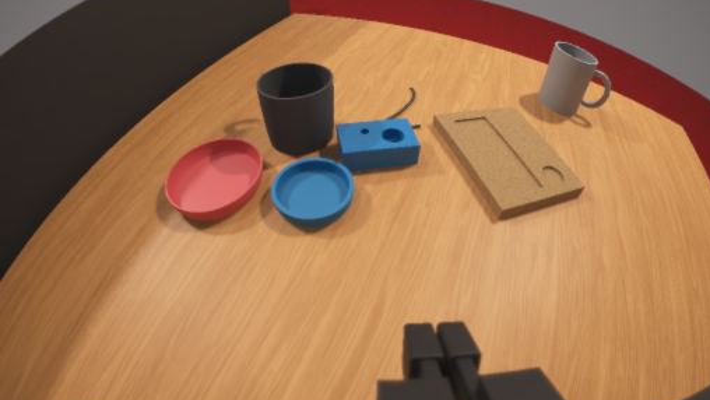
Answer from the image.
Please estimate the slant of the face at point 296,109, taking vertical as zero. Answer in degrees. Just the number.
1
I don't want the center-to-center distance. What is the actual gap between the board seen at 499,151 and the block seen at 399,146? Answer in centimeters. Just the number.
4.3
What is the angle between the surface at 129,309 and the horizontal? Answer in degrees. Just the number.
0
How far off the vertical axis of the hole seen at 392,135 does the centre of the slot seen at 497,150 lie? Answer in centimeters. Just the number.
11.8
